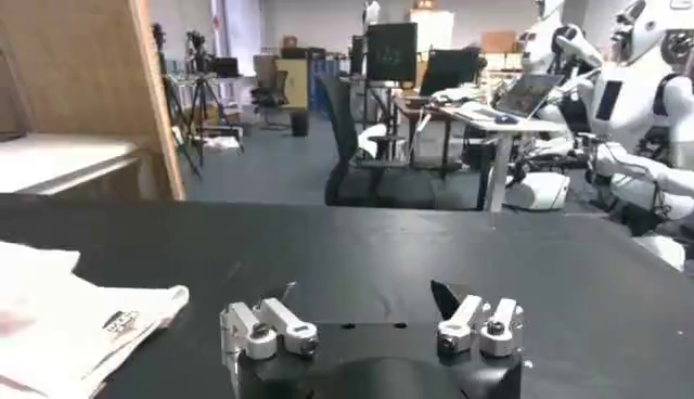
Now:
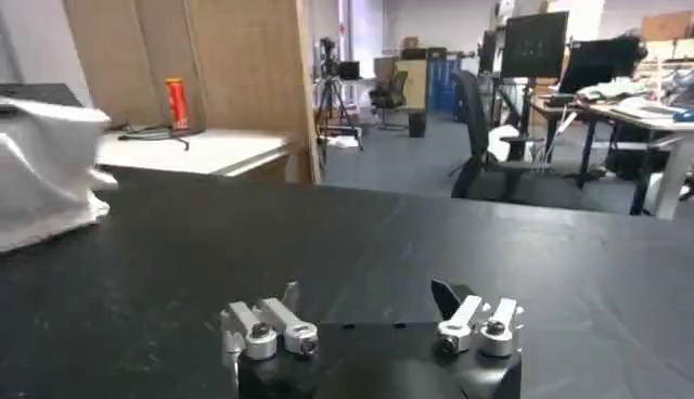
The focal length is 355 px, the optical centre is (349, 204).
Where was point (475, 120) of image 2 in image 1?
[341, 122]
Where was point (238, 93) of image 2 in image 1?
[71, 92]
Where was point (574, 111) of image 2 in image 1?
[429, 112]
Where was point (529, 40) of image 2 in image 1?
[388, 47]
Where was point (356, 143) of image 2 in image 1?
[236, 144]
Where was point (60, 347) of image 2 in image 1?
out of view
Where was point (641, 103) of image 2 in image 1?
[476, 106]
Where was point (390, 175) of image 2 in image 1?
[272, 176]
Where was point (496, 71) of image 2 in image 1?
[363, 73]
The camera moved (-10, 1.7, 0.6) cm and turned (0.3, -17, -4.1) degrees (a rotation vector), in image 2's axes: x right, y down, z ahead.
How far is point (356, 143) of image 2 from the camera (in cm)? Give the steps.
In image 1: (236, 144)
Lens distortion: small
Corrected for the turn = (236, 144) rotated by (-0.3, 17, 4.1) degrees = (349, 145)
Parallax in x = 349 - 356 = -7 px, too small to triangulate
Depth by eye ≈ 483.2 cm
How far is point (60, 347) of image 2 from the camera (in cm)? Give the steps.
In image 1: out of view, so can't triangulate
Depth by eye ≈ 32.2 cm
